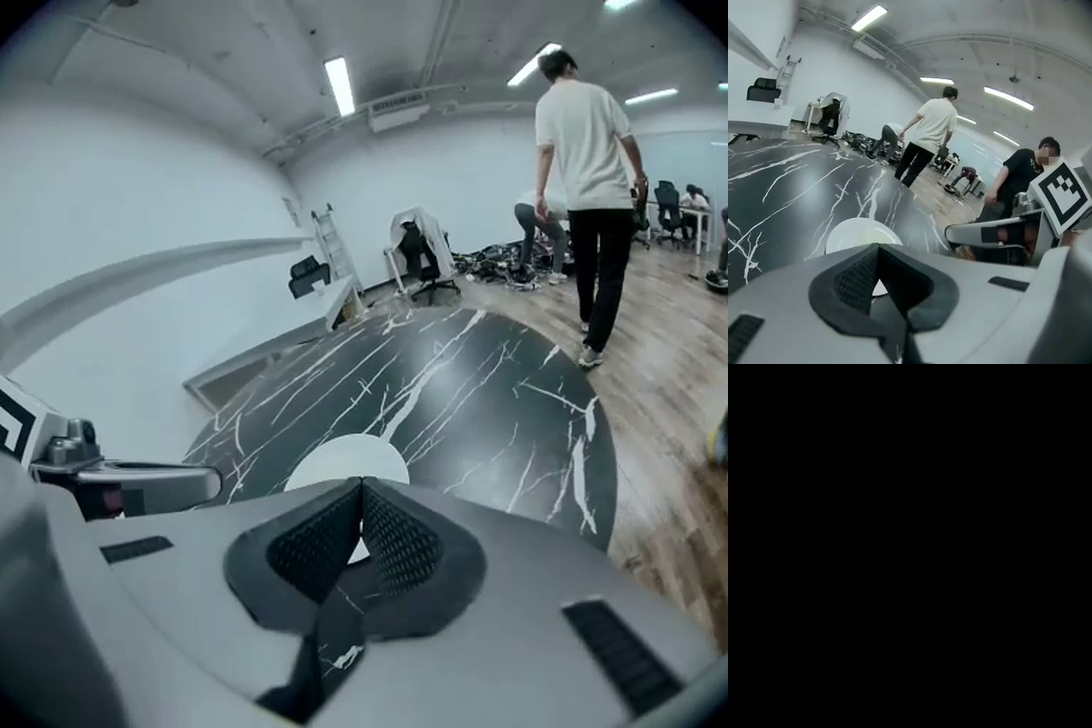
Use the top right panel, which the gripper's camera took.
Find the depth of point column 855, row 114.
359.4 cm
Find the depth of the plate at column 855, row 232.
21.4 cm
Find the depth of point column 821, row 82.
232.4 cm
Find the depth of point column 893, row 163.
348.1 cm
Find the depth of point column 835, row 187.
29.3 cm
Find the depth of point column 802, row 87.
203.4 cm
